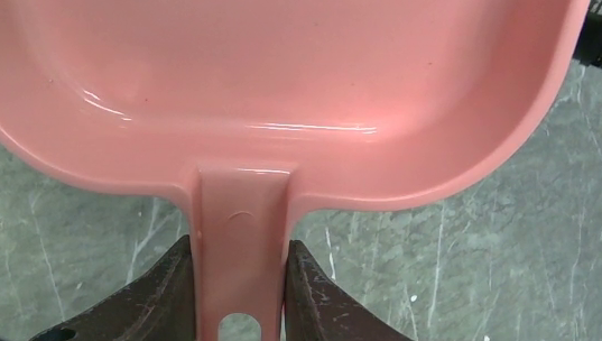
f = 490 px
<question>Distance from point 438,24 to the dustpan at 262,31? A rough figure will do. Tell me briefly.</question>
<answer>Roughly 45 millimeters.</answer>
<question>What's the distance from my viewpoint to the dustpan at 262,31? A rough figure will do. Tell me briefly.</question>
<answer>I'd say 128 millimeters.</answer>
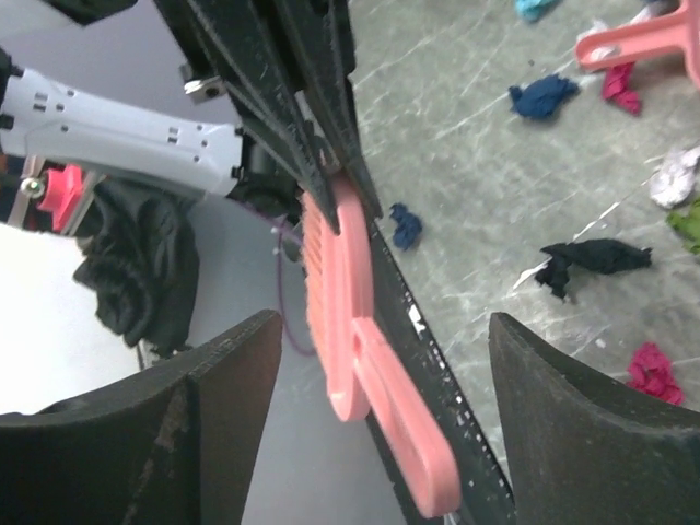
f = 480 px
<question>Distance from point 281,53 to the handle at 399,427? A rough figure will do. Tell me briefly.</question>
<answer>Roughly 133 millimeters.</answer>
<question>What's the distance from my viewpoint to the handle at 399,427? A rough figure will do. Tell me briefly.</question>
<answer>I'd say 132 millimeters.</answer>
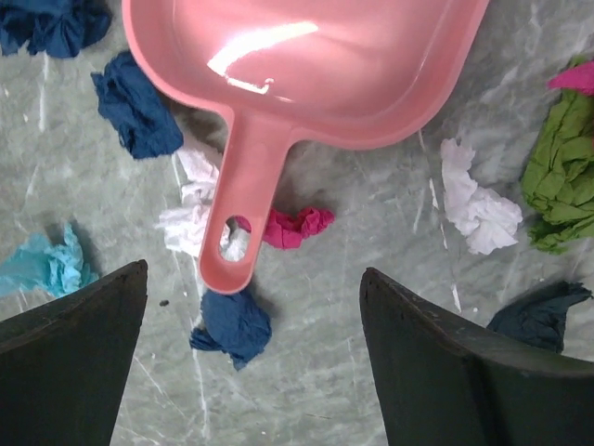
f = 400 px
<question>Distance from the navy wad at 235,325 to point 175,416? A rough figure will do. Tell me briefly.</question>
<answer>Roughly 123 millimeters.</answer>
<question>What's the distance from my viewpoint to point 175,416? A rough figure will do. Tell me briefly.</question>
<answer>I'd say 297 millimeters.</answer>
